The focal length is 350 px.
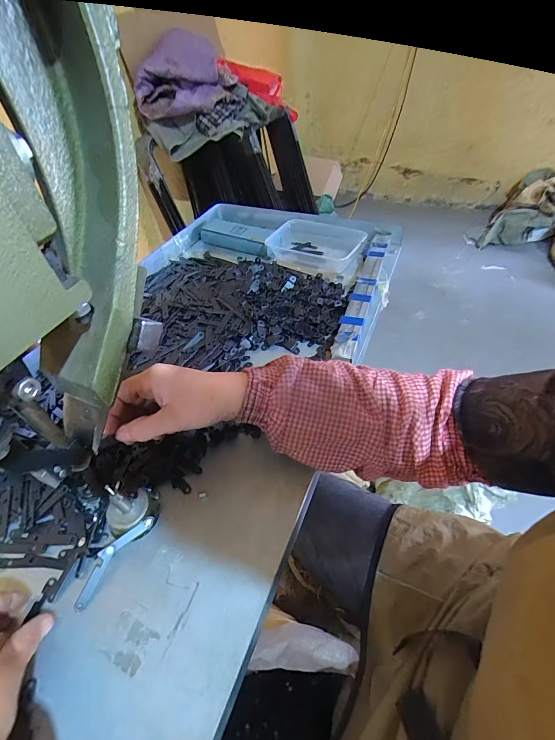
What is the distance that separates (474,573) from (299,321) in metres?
0.389

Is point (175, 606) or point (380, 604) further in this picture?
point (380, 604)

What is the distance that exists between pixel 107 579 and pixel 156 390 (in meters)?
0.172

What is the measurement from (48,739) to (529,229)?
271.7 centimetres

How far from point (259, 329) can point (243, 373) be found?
165 mm

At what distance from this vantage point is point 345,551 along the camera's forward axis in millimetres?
487

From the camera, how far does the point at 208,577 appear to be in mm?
301

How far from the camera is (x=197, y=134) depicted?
122.4cm

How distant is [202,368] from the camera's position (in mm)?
451

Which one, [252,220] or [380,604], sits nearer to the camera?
[380,604]

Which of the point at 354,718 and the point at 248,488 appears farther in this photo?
the point at 354,718

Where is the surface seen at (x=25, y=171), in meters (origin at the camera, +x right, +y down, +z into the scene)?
(-0.110, -0.086, 0.151)

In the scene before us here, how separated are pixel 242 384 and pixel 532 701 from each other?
27.8cm

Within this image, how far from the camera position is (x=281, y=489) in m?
0.351

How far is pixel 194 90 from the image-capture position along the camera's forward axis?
3.770ft

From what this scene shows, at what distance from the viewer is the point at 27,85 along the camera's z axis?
16.4 cm

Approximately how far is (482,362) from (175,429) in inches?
71.70

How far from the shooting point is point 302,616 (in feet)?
2.896

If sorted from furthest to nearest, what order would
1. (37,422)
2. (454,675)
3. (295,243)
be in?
(295,243) > (454,675) > (37,422)

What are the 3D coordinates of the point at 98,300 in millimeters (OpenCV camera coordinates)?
(-108, -42, 210)

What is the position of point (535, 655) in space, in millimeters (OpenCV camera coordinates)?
(148, 164, 199)

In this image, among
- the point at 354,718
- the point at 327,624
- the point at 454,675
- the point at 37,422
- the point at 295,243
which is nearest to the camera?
the point at 37,422

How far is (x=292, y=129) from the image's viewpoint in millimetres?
1455
